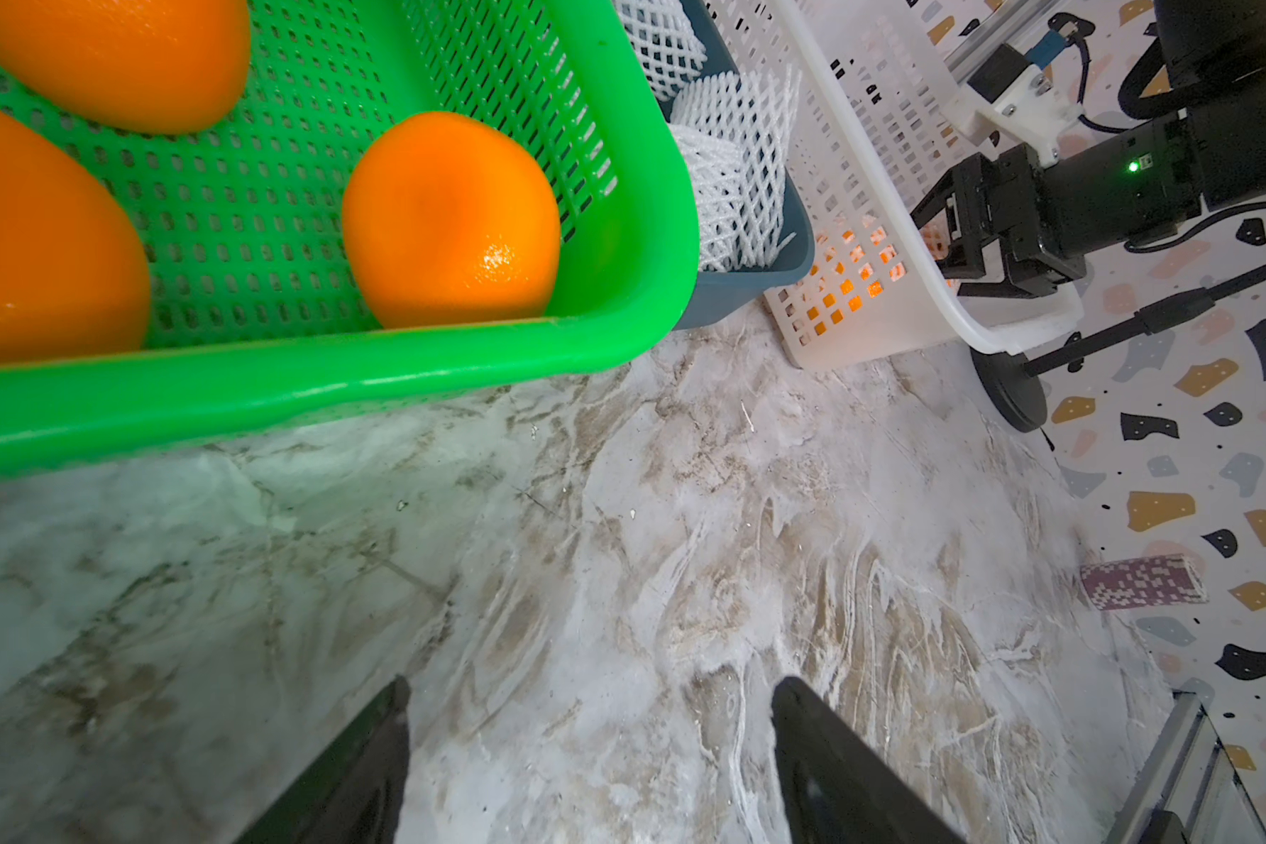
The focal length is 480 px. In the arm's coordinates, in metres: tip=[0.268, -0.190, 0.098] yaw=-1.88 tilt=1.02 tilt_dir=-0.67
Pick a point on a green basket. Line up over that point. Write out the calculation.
Green basket: pixel (358, 376)
Going straight down, the gripper lands at: (464, 697)
Error right in the image: about -0.054 m
Error up in the image: about 0.050 m
Image right, in the arm's axes = (cos(yaw), sin(yaw)) = (cos(-1.88), sin(-1.88)) = (-0.304, -0.953)
Image up, in the arm's axes = (-sin(yaw), cos(yaw)) = (0.953, -0.304)
Move = error right * image right + error up * image up = -0.054 * (-0.304, -0.953) + 0.050 * (0.953, -0.304) = (0.064, 0.036) m
New position = tip + move = (0.268, -0.190) + (0.064, 0.036) = (0.332, -0.154) m
Length of the move = sqrt(0.064^2 + 0.036^2) = 0.073 m
Already lined up (within 0.02 m)? 0.073 >= 0.02, so no
